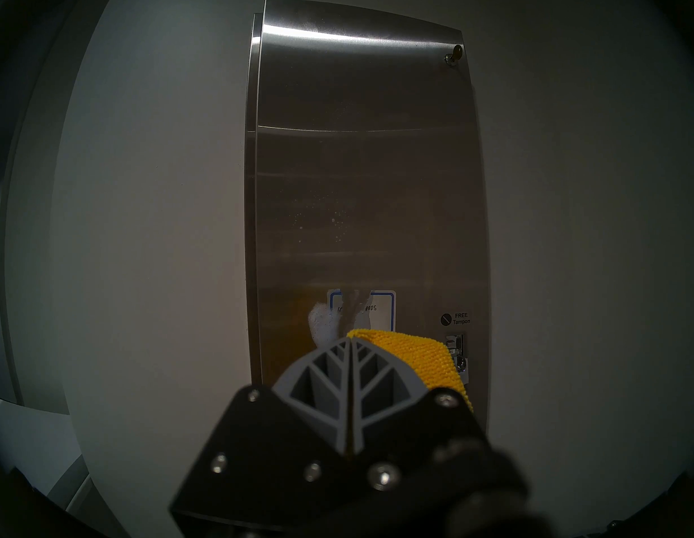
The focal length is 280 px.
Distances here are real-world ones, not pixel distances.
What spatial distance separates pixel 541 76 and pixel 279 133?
55.7 cm

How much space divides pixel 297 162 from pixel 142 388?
347 mm

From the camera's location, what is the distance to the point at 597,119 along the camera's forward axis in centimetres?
47.2

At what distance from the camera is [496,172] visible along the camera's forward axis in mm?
434

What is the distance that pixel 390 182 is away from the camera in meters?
0.337

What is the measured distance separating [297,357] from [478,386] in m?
0.255

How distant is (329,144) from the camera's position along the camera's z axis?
320mm

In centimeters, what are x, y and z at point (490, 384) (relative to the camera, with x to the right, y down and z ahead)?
(23.8, 19.1, 42.8)

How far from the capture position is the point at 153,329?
322 mm

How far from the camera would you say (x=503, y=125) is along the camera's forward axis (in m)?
0.440

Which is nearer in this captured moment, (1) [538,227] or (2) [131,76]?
(2) [131,76]

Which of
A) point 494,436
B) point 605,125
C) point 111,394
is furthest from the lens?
point 605,125

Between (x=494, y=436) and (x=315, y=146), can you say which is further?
(x=494, y=436)

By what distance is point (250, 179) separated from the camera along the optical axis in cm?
31.5

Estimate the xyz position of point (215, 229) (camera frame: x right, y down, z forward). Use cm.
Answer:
(-16.5, -4.9, 33.5)

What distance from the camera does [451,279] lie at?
35.4 cm

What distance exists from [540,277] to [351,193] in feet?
1.226
